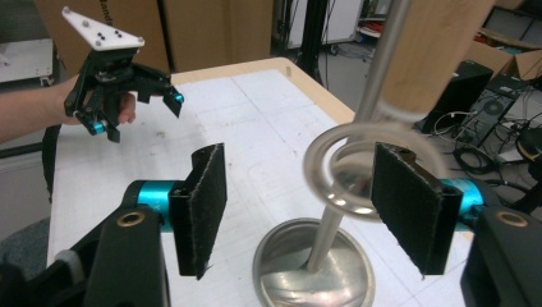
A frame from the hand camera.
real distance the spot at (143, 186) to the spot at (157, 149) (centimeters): 44
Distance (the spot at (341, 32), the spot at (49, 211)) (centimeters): 254
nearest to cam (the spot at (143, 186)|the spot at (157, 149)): spot at (143, 186)
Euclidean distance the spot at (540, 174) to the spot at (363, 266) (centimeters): 96
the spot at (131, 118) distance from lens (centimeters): 44
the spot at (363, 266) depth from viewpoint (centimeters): 34
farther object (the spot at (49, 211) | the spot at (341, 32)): spot at (341, 32)
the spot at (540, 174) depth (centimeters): 90
